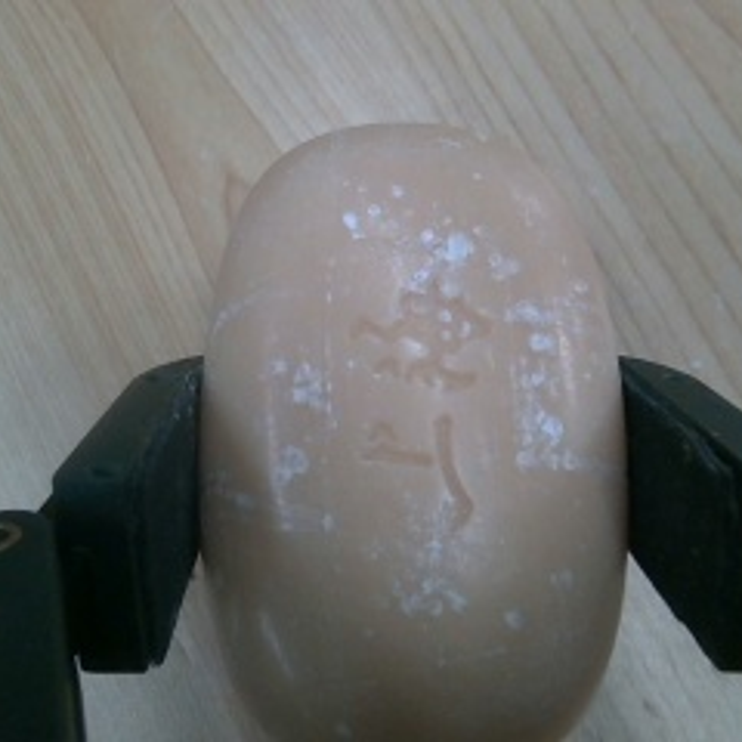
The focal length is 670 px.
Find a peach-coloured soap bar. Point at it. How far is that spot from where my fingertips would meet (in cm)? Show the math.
Where the fingertips would meet: at (407, 409), depth ≈ 11.2 cm
Peach-coloured soap bar: at (412, 418), depth ≈ 7.1 cm
Ahead = object depth - fingertip depth = 7.1 - 11.2 = -4.1 cm
Right of the fingertips ≈ -0.3 cm
Down from the fingertips ≈ -0.1 cm
Distance = sqrt(ahead^2 + right^2 + down^2) = sqrt((-4.1)^2 + (-0.3)^2 + (-0.1)^2) = 4.1 cm
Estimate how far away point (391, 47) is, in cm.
14.9
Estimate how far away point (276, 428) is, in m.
0.073
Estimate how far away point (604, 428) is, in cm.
7.6
